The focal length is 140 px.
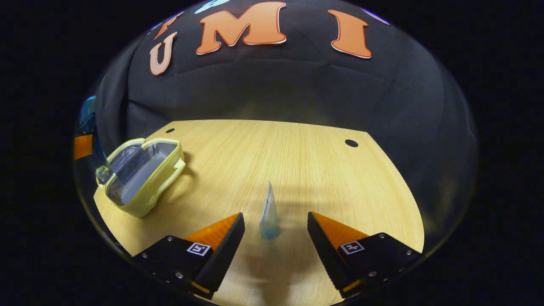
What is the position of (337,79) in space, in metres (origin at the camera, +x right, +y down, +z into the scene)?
(0.239, -0.326, 0.391)

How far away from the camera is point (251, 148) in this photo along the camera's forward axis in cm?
42.6

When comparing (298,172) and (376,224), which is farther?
(298,172)

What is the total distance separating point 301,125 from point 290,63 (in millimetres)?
295

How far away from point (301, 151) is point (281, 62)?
367 millimetres

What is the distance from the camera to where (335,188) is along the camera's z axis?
0.928 ft

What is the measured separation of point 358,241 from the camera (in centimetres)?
6.7

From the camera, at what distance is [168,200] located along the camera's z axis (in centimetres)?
24.3

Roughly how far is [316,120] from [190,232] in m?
0.609

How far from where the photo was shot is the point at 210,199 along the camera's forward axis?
0.262m

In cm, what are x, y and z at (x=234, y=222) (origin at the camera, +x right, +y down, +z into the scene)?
(-4.0, 7.7, 12.5)

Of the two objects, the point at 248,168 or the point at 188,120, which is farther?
the point at 188,120

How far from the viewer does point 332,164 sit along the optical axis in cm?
35.4

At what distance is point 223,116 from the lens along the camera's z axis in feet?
1.991

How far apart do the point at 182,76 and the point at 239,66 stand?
300 millimetres

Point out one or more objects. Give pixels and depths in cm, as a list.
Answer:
- blue tube (269, 214): 23.7 cm

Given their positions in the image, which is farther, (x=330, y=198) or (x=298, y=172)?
(x=298, y=172)

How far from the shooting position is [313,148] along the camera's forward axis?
41.7 centimetres
